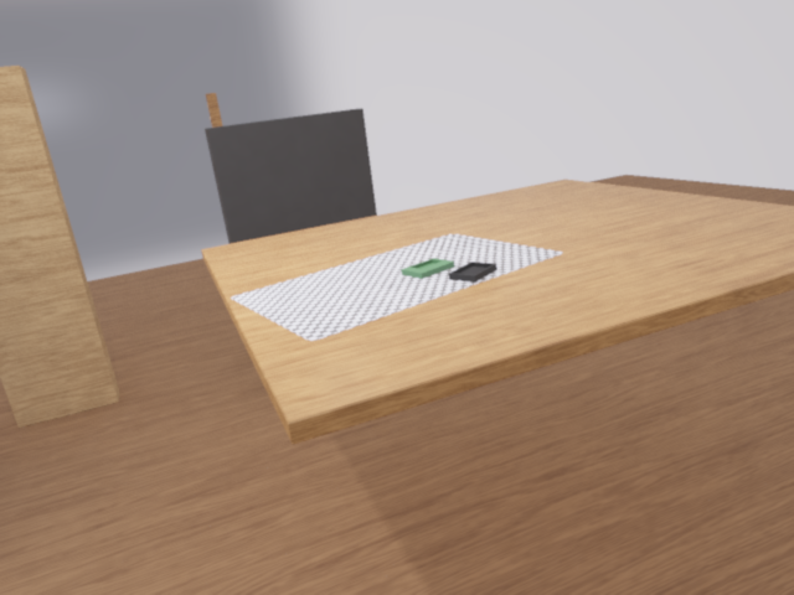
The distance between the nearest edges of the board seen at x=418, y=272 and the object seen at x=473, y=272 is 1.4 inches.
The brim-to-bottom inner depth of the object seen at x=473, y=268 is 0.3 inches.
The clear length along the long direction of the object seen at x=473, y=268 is 2.8 inches.
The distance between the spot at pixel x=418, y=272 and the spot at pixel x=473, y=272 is 4.0 inches.
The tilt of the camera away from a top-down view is 72 deg.
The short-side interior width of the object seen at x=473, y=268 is 1.9 inches.
